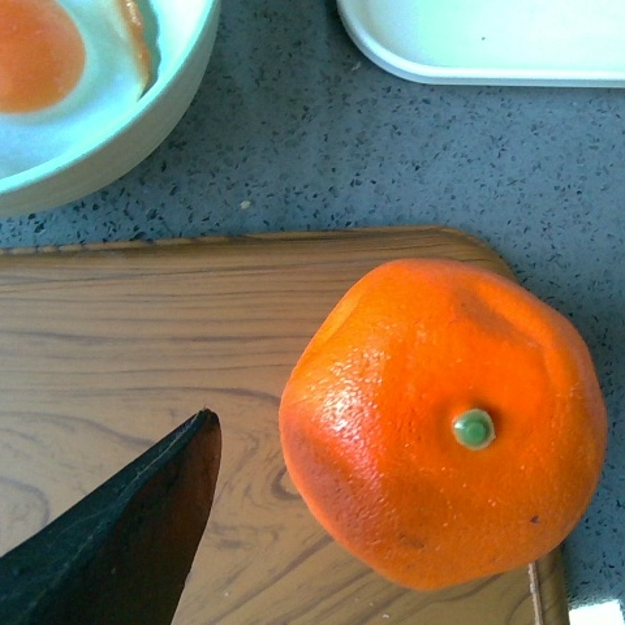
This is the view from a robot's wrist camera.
Query: After a 0.1 meters push forward along its pointing axis, is the end effector still shy of the wooden board seen at (97, 345)? Format: JSON
Result: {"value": false}
Query: From the jaws, how far left or right is the wooden board seen at (97, 345) (metres)? Format: JSON Use signs: + is right.
Result: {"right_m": -0.090}
Query: You're looking through the wrist camera. How would you move to aim straight at the orange seen at (444, 422) (metres)? Format: JSON Use signs: + is right and up.
Result: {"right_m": 0.004, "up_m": 0.003}
Query: What distance is the orange seen at (444, 422) from the camera at (metres)? Format: JSON
Result: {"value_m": 0.099}
